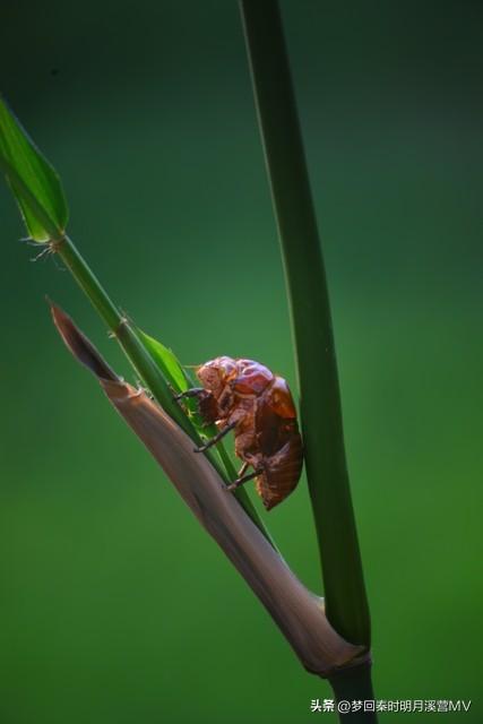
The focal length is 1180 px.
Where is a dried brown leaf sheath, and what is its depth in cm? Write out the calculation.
Pixel: (222, 516)
Edge pixels: (52, 306), (341, 665)
Size in the image = √((341 − 52)² + (665 − 306)²) = 461 px
True size ≈ 8.6 cm
Distance from the camera = focal length × true size / size in the image = 1180 × 8.6 / 461 = 22.0 cm
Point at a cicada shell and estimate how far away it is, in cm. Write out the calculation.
Pixel: (253, 422)
Edge pixels: (221, 356), (290, 492)
Size in the image = √((290 − 221)² + (492 − 356)²) = 153 px
True size ≈ 3.3 cm
Distance from the camera = focal length × true size / size in the image = 1180 × 3.3 / 153 = 25.5 cm
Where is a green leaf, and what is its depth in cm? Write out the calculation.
Pixel: (165, 362)
Edge pixels: (140, 329), (186, 388)
Size in the image = √((186 − 140)² + (388 − 329)²) = 75 px
True size ≈ 1.5 cm
Distance from the camera = focal length × true size / size in the image = 1180 × 1.5 / 75 = 23.6 cm
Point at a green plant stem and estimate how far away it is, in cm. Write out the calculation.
Pixel: (146, 362)
Edge pixels: (55, 240), (273, 545)
Size in the image = √((273 − 55)² + (545 − 240)²) = 375 px
True size ≈ 6.7 cm
Distance from the camera = focal length × true size / size in the image = 1180 × 6.7 / 375 = 21.1 cm
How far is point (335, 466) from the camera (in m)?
0.204
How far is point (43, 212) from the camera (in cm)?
21.3
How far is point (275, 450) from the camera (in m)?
0.239
